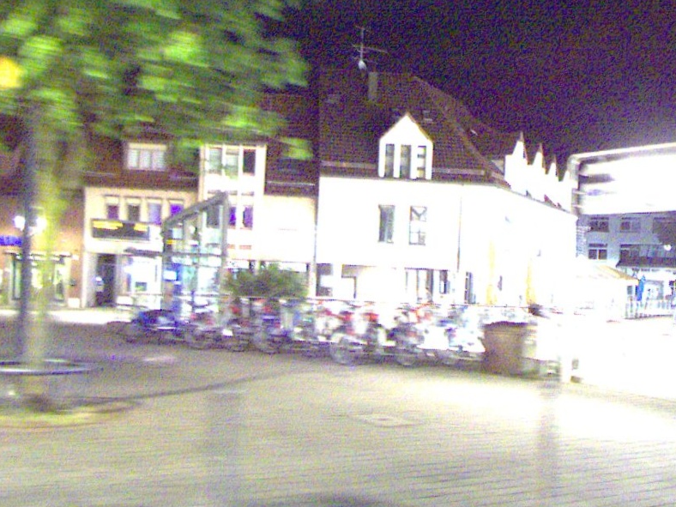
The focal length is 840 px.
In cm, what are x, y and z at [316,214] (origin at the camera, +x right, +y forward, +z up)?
(-116, 4488, 200)

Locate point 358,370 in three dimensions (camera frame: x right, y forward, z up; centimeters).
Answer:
(32, 1326, -177)

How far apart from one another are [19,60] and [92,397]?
143 inches

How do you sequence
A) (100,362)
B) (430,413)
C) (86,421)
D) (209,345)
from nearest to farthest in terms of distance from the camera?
(86,421) → (430,413) → (100,362) → (209,345)

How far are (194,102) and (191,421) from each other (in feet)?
10.8

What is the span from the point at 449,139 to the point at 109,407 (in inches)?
1579

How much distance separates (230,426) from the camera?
26.3ft

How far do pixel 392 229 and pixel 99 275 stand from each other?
1663 cm

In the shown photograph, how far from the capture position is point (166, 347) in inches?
657

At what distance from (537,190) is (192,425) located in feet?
158

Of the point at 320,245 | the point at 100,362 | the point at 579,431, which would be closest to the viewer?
the point at 579,431

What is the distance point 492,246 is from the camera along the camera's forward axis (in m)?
47.2

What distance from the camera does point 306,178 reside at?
45.7 meters

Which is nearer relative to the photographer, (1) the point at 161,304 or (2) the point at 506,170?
(1) the point at 161,304

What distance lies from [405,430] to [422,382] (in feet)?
12.7

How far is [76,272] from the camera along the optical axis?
146 feet

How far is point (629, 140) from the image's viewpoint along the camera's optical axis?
40.9 feet

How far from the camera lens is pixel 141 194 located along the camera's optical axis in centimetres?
4495

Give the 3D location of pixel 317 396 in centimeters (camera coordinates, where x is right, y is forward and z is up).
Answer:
(-25, 1035, -170)

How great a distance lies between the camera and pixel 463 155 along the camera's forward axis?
152ft

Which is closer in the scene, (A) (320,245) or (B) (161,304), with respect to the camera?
(B) (161,304)

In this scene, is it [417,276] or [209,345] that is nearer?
[209,345]

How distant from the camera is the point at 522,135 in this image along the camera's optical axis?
5266 centimetres
